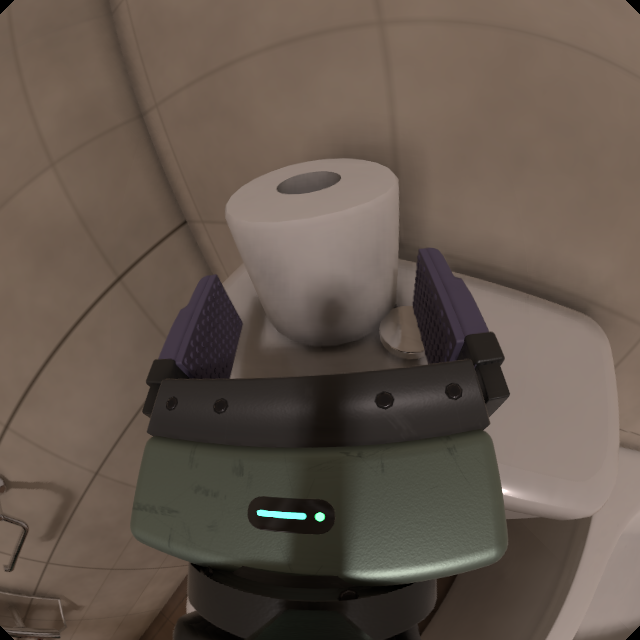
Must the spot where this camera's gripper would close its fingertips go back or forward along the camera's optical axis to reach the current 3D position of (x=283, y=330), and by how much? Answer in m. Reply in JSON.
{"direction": "forward", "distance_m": 0.055}

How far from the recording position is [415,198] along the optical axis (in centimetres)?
19.8

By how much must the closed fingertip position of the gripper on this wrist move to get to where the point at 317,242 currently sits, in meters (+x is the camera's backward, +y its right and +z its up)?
(0.011, -0.001, 0.021)

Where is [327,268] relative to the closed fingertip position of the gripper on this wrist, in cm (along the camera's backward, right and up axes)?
(-0.1, 0.4, 1.1)

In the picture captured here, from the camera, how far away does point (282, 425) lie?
0.06m

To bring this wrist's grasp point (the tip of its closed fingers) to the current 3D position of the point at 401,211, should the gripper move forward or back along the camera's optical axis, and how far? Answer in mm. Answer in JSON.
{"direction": "forward", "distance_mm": 84}

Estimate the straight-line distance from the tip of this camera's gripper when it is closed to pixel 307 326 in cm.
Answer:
4.1

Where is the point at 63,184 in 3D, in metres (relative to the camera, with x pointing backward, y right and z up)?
(-0.192, -0.323, 0.171)

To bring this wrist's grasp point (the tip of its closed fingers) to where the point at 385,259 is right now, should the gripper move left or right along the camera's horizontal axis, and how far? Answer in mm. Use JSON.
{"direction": "right", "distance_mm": 38}

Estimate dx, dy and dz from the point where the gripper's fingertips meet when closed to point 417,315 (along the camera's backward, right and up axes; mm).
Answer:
(5, 49, -13)

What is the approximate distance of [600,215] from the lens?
0.11 metres

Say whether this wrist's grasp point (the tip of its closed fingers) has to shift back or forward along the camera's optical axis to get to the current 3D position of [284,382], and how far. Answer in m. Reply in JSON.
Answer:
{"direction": "back", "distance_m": 0.061}

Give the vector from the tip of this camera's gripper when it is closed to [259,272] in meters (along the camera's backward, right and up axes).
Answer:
(-0.017, -0.034, 0.012)

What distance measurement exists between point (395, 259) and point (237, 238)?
9.6cm

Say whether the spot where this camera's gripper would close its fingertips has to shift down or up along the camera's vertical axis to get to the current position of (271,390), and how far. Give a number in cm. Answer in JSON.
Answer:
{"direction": "down", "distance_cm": 3.4}

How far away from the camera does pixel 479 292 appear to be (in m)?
0.19

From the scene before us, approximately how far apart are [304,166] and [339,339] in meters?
0.13

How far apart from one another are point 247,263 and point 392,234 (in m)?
0.09

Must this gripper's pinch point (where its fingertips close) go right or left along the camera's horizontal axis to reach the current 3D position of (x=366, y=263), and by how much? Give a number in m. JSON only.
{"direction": "right", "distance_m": 0.025}

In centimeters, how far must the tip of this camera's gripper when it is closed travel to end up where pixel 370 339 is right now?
6.8
